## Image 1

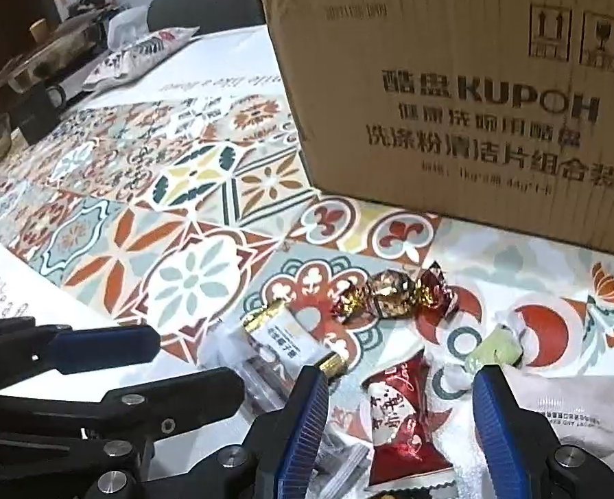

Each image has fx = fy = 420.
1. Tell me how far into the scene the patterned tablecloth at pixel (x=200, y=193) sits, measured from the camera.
13.4 in.
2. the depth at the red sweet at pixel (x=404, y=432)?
5.7 in.
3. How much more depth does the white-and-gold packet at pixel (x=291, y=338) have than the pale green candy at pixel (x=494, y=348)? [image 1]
1.5 in.
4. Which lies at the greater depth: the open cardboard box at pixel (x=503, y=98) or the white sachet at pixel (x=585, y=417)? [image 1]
The open cardboard box.
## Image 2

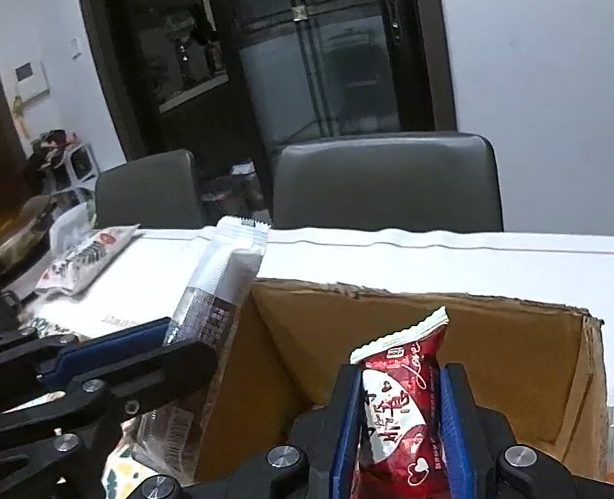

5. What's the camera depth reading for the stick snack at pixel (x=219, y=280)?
6.2 in.
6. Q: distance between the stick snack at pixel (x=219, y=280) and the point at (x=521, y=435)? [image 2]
9.9 in.
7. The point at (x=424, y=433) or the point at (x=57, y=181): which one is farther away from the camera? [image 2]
The point at (x=57, y=181).
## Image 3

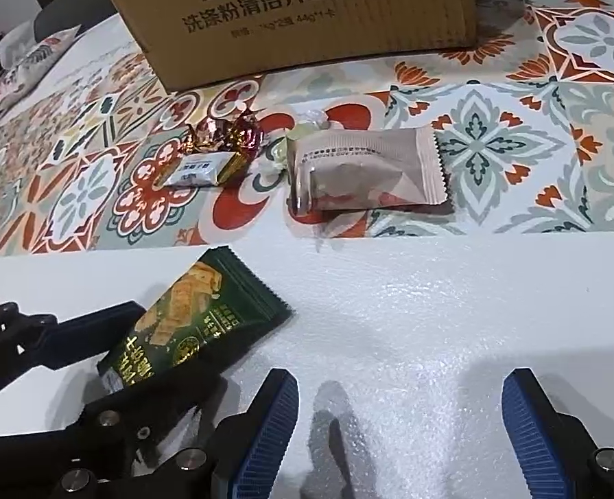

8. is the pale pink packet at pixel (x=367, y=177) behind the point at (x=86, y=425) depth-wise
Yes.
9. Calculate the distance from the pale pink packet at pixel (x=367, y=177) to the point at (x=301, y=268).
1.8 in.
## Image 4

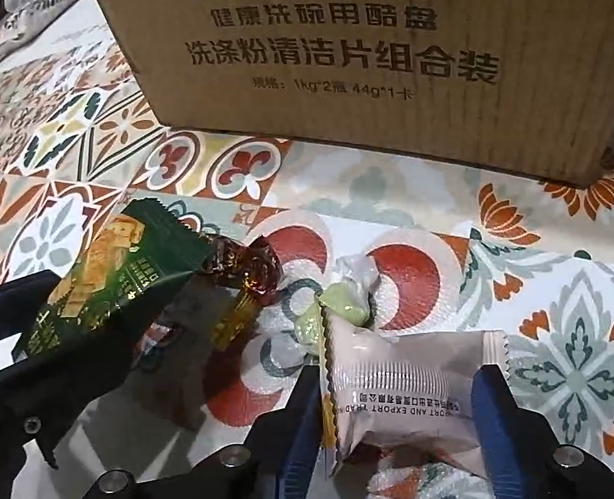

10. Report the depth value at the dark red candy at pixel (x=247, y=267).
6.2 in.
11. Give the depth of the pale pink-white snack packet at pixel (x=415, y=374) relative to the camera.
4.5 in.
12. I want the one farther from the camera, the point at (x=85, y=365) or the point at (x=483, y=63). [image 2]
The point at (x=483, y=63).
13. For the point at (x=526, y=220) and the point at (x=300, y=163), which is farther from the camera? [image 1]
The point at (x=300, y=163).
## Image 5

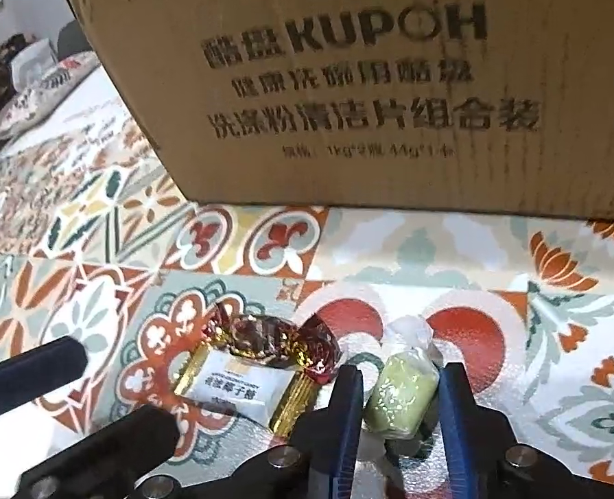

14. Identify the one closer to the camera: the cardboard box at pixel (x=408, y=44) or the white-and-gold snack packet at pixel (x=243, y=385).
The cardboard box.
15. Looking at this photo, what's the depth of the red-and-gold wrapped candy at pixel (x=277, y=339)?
5.9 in.
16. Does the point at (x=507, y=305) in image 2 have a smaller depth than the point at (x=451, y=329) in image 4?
No.
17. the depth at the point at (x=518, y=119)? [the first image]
6.6 in.
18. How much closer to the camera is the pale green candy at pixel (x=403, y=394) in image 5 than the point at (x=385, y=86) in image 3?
4.2 in.
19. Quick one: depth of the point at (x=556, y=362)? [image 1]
6.4 in.
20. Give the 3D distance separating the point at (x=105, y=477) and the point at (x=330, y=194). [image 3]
5.1 in.
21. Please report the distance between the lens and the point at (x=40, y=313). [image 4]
5.0 in.
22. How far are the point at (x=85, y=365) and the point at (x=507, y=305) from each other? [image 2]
8.1 in.
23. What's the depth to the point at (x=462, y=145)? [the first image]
7.7 in.
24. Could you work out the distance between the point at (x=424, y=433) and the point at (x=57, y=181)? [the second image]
91.3 in.
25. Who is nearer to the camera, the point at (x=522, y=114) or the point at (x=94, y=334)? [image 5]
The point at (x=522, y=114).
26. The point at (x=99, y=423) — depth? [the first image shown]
3.9 in.
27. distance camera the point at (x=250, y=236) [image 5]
8.3 in.
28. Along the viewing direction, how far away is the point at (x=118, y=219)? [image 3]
9.8 in.
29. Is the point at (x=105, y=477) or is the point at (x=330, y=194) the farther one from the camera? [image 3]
The point at (x=330, y=194).
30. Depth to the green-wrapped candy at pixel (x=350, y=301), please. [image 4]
5.5 in.
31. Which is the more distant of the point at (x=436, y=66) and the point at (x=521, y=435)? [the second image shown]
The point at (x=436, y=66).
